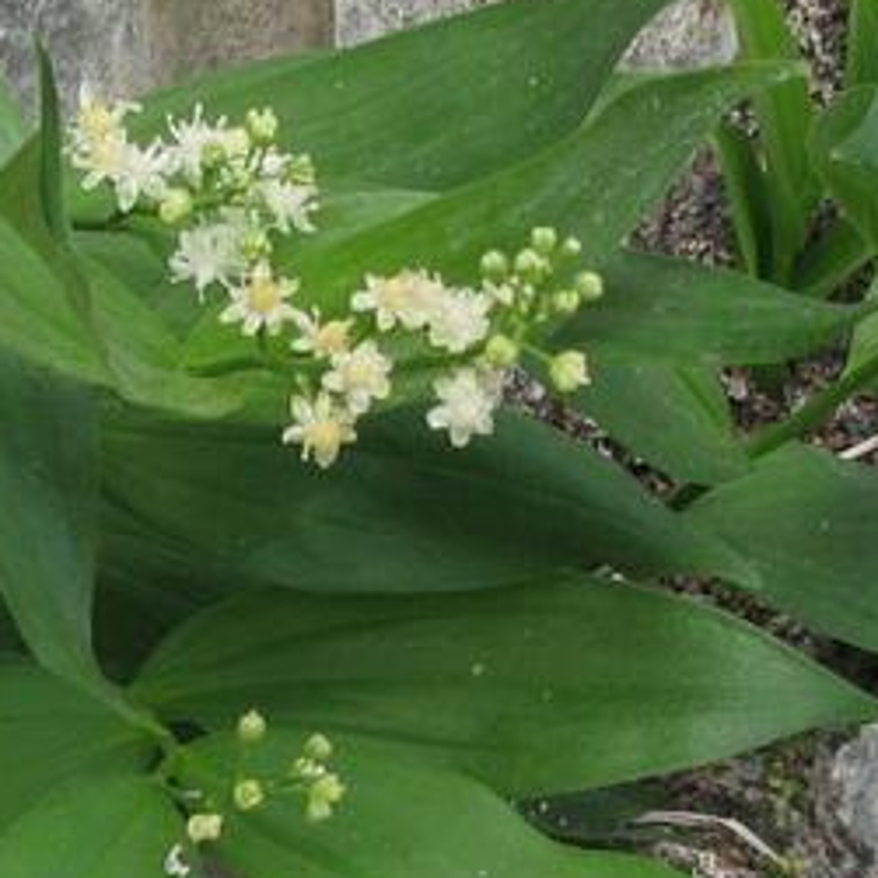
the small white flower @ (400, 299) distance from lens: 30 cm
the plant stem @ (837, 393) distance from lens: 36 cm
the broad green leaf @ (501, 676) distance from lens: 33 cm
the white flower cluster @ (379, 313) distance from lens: 30 cm
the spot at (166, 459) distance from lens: 34 cm
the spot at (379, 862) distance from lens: 31 cm
